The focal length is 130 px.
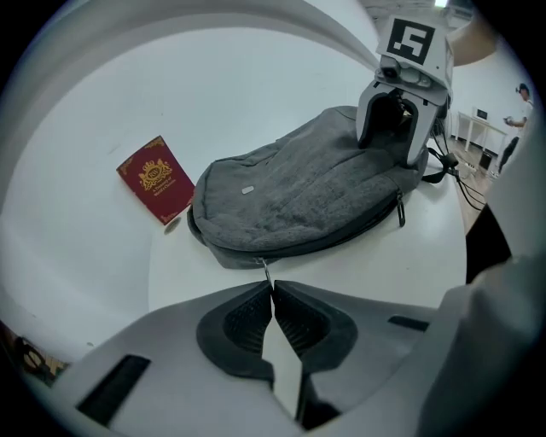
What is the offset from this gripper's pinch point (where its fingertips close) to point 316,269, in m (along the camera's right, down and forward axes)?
(0.037, -0.001, 0.012)

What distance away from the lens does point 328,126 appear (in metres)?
0.20

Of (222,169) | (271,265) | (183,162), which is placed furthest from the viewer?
(183,162)

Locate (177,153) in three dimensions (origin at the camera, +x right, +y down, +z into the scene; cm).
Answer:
(-29.8, -20.6, 33.0)

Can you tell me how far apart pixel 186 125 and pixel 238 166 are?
10.44 inches

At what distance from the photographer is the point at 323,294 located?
0.251 ft

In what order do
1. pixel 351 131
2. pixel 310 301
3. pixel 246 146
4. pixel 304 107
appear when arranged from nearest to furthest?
pixel 310 301
pixel 351 131
pixel 246 146
pixel 304 107

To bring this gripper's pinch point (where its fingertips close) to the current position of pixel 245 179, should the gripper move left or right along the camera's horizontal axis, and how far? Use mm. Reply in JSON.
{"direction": "left", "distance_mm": 62}

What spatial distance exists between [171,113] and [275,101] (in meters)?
0.43

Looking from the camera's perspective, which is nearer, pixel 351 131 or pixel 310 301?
pixel 310 301

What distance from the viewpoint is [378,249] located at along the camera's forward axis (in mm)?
109

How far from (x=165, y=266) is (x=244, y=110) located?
560 mm

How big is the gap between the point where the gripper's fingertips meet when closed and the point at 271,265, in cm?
3.4

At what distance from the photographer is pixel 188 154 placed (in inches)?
13.91

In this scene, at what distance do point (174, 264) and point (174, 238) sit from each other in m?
0.09

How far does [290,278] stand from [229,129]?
509 mm

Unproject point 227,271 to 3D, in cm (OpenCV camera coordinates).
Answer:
(-6.1, 7.3, 16.3)

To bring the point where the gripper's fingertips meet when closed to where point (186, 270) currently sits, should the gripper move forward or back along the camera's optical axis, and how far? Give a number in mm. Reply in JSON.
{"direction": "forward", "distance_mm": 77}

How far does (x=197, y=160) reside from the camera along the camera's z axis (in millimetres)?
379

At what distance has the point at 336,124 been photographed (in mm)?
201

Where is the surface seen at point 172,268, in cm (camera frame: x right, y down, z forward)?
(-18.9, 9.6, 20.1)

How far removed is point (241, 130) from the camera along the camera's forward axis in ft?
1.42

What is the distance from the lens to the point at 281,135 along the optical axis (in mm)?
555

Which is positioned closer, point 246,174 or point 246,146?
point 246,174

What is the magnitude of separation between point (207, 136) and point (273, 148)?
250mm

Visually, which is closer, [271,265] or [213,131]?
[271,265]

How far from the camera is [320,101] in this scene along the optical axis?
2.060 feet
